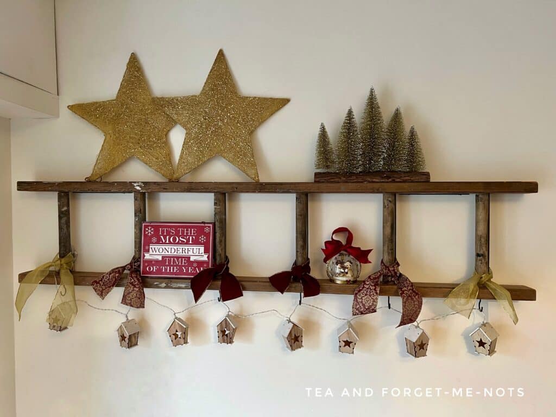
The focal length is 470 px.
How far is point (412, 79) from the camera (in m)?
1.408
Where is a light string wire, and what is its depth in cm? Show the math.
Location: (277, 310)
Edges: (57, 287), (484, 317)
Size in the image = √((484 − 57)² + (317 − 287)²) = 428 px
True size ≈ 128.0 cm
Distance from the camera = focal length × true size / size in the image = 470 × 128.0 / 428 = 140.6 cm
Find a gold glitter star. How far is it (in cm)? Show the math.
Location: (219, 121)
Edges: (177, 178), (239, 95)
Size in the image = √((239 − 177)² + (178 − 95)²) = 104 px
True size ≈ 32.1 cm
Distance from the camera = focal length × true size / size in the image = 470 × 32.1 / 104 = 145.1 cm
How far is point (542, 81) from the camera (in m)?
1.367
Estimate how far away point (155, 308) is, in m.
1.509
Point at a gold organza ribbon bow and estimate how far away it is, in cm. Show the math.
Location: (63, 294)
Edges: (45, 263), (62, 327)
Size in the image = √((62 − 45)² + (327 − 263)²) = 66 px
True size ≈ 20.5 cm
Distance from the camera = focal length × true size / size in the image = 470 × 20.5 / 66 = 146.0 cm
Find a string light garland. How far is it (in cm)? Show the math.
Location: (296, 330)
Edges: (76, 300), (496, 337)
Size in the image = √((496 − 76)² + (337 − 300)²) = 422 px
True size ≈ 124.8 cm
Distance from the camera = focal length × true size / size in the image = 470 × 124.8 / 422 = 139.0 cm
